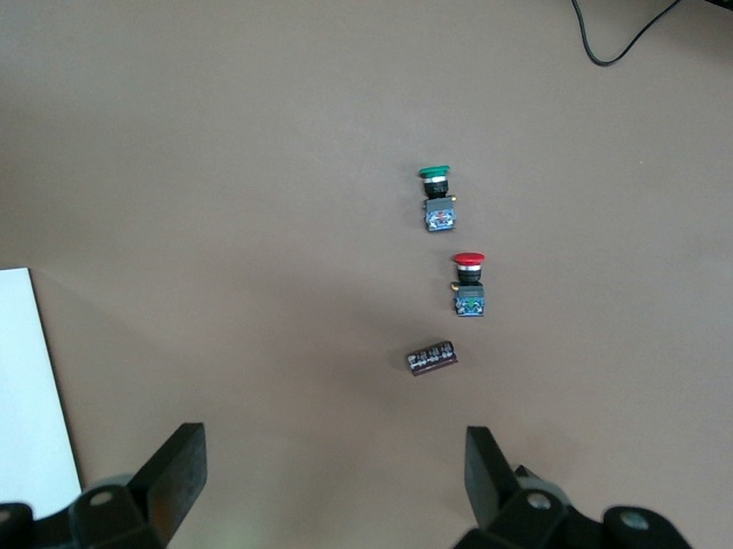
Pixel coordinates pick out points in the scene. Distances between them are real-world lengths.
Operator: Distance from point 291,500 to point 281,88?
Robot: Looks like 56.3 cm.
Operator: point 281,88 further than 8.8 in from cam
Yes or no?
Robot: Yes
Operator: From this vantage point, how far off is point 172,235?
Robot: The depth is 58.4 cm.
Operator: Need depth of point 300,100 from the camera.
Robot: 55.6 cm, roughly.
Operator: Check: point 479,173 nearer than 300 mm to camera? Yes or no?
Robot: No
